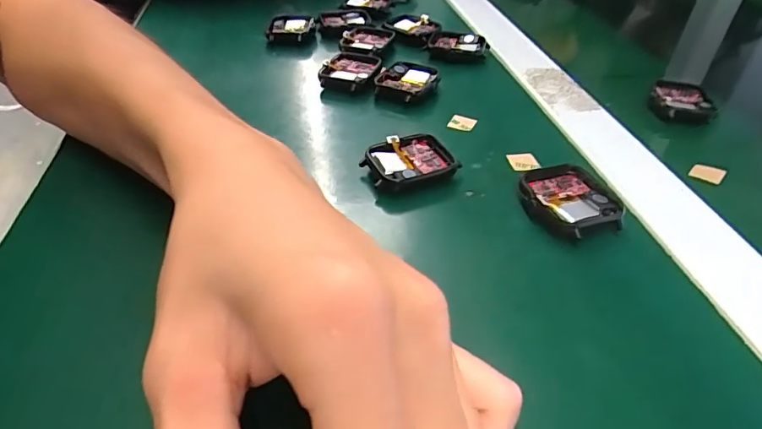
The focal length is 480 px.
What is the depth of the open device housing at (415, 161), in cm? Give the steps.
Endpoints: (359, 166), (445, 147)
Real span ≈ 4.7 cm
Span in pixels = √((445 − 359)² + (166 − 147)²) = 88 px
Depth = focal length × real span / span in pixels = 480 × 4.7 / 88 = 25.6 cm
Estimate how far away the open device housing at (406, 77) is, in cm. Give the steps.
Endpoints: (377, 75), (438, 81)
Real span ≈ 4.2 cm
Span in pixels = √((438 − 377)² + (81 − 75)²) = 61 px
Depth = focal length × real span / span in pixels = 480 × 4.2 / 61 = 33.0 cm
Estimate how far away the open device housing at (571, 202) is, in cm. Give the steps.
Endpoints: (520, 201), (621, 202)
Real span ≈ 5.0 cm
Span in pixels = √((621 − 520)² + (202 − 201)²) = 101 px
Depth = focal length × real span / span in pixels = 480 × 5.0 / 101 = 23.8 cm
